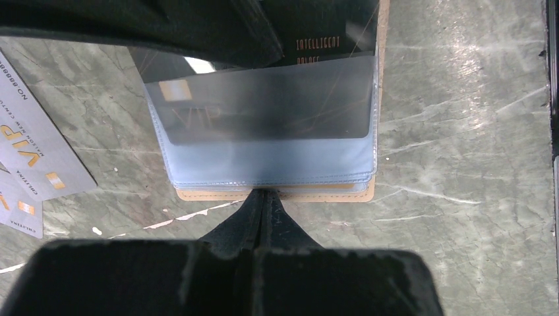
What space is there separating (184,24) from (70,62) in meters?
0.092

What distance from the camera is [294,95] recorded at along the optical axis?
0.113 metres

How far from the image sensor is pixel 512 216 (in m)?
0.139

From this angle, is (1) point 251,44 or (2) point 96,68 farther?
(2) point 96,68

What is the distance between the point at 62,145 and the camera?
159 mm

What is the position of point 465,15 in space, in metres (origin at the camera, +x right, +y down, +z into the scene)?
(0.067, -0.052, 0.101)

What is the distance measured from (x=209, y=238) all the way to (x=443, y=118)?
0.106 m

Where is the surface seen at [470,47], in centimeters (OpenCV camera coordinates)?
(7.2, -4.2, 10.6)

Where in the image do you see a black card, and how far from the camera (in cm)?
(323,39), 10.4 cm

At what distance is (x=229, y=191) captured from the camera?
0.472 ft

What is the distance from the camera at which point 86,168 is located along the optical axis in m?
0.166

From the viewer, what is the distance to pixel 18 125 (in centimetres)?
15.7

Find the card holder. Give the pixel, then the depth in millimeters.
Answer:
(270,160), 125 millimeters

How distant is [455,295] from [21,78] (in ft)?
0.883

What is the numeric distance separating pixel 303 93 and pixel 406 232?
9.7cm

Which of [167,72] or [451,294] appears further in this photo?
[451,294]

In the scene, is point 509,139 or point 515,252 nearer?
point 509,139

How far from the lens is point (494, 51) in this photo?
10.5cm

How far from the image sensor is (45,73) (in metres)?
0.138
